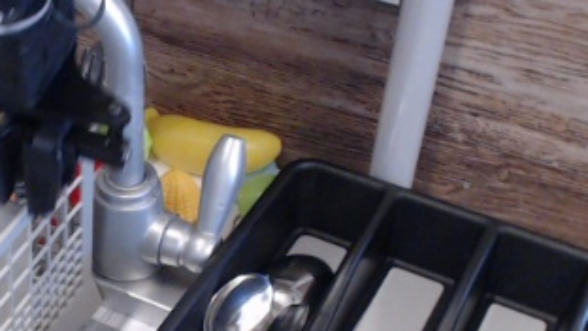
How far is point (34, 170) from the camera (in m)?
0.482
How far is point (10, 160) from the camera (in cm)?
52.0
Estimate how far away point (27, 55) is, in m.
0.437
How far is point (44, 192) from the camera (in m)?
0.492
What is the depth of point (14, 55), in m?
0.436
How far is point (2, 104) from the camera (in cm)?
46.0
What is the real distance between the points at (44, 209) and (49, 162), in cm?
3.5
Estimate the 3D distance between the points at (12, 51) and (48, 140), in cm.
4.5
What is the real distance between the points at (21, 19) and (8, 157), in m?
0.103
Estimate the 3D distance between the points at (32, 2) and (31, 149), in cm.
6.6
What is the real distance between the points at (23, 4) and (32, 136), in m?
0.069
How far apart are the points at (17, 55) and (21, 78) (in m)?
0.011
